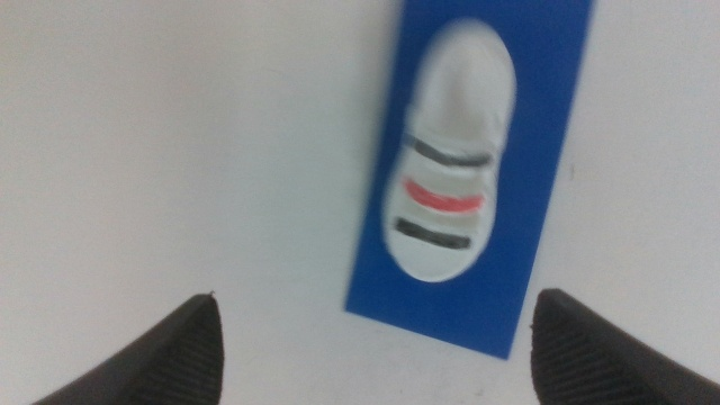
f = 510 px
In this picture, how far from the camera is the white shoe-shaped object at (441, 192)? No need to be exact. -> The white shoe-shaped object at (441, 192) has a depth from the camera of 26 centimetres.
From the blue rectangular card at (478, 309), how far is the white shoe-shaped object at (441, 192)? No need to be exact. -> The real-world distance between the blue rectangular card at (478, 309) and the white shoe-shaped object at (441, 192) is approximately 7 centimetres.
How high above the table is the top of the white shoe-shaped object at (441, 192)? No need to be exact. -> The top of the white shoe-shaped object at (441, 192) is 2 centimetres above the table.
